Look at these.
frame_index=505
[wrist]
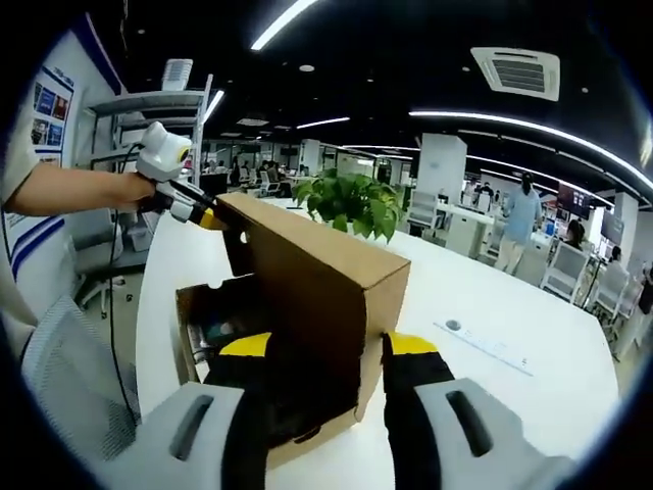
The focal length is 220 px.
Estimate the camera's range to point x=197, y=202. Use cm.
27.5 centimeters
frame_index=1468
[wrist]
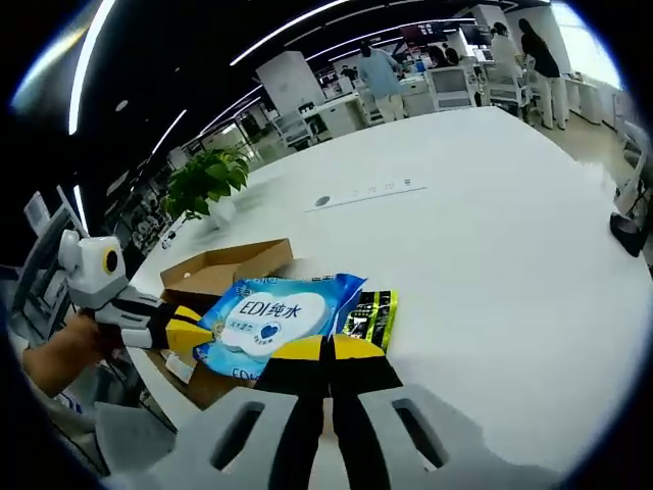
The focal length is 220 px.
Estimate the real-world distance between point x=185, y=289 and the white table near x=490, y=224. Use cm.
55.0 centimeters
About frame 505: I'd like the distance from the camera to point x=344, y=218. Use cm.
60.8 centimeters
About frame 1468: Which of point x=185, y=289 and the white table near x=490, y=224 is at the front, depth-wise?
the white table near x=490, y=224
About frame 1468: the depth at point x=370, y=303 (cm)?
26.7 centimeters
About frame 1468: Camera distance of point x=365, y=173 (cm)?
55.0 centimeters
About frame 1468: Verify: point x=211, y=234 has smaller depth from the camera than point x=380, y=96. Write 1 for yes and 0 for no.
1
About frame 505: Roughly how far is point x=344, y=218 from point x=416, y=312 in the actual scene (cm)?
32.1 centimeters
